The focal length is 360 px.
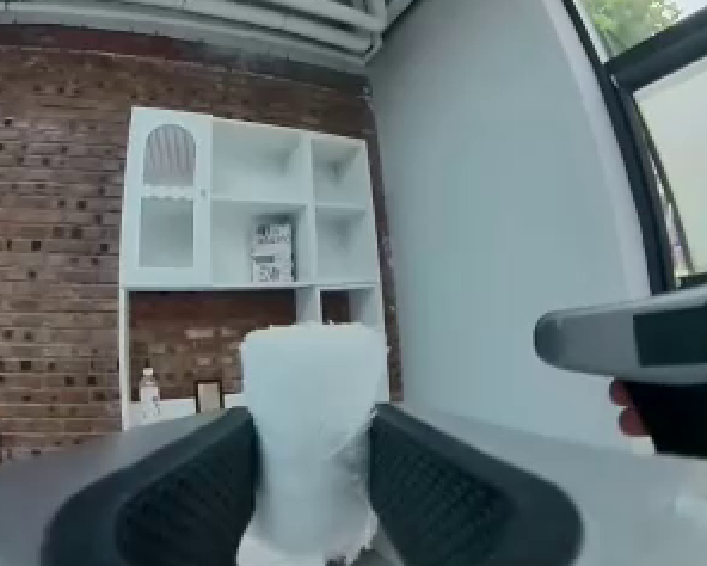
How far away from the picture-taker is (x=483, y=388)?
1499 mm

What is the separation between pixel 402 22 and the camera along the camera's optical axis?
1.64m

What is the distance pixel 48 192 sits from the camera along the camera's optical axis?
1081 mm

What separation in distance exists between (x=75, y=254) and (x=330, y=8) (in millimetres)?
1528

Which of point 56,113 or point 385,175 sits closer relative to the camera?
point 56,113

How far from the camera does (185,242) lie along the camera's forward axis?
43.06 inches

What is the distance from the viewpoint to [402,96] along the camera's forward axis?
172.2cm

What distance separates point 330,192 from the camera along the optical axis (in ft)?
5.44

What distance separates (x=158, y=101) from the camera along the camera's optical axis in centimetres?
131.9

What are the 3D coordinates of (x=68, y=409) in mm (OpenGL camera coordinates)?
(-1044, -528, -1101)

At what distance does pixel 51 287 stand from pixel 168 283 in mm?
550

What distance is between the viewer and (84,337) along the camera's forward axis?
1152 millimetres

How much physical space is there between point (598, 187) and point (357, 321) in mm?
1061

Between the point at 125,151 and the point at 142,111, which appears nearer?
the point at 142,111

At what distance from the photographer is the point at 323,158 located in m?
1.58

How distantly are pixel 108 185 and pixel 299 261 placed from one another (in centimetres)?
85.5

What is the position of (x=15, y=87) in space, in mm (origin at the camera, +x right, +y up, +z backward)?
(-1431, 792, -975)

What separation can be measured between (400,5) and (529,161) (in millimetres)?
1050

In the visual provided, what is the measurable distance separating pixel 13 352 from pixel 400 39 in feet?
7.59

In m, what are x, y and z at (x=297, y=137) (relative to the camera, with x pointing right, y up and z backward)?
(-0.220, 0.592, -1.369)

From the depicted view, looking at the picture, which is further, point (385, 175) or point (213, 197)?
point (385, 175)
